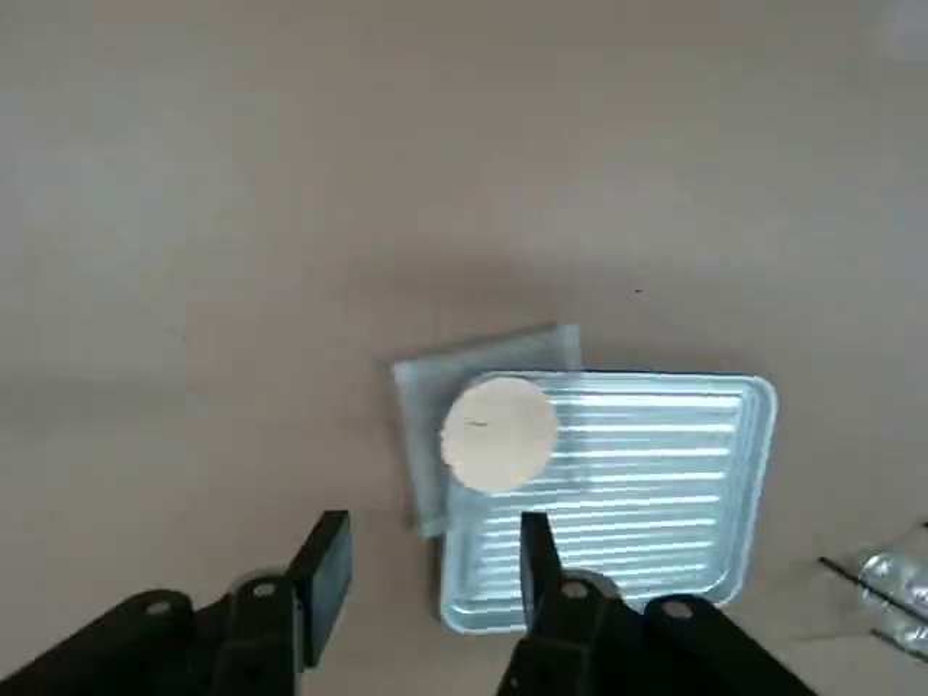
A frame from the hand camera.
Question: How far from the tips of my gripper is the silver tray at (622, 493)?
Answer: 0.31 metres.

